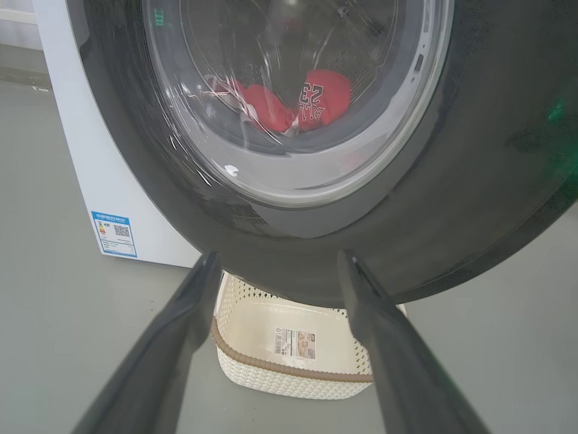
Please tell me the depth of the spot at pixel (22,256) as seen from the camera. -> Roughly 58 centimetres.
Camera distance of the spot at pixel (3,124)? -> Roughly 88 centimetres.
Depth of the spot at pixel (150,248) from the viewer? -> Roughly 58 centimetres.
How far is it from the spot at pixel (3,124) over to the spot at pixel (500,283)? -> Roughly 159 centimetres.
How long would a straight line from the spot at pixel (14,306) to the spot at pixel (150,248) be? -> Roughly 26 centimetres.
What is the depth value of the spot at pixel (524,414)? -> Roughly 54 centimetres.
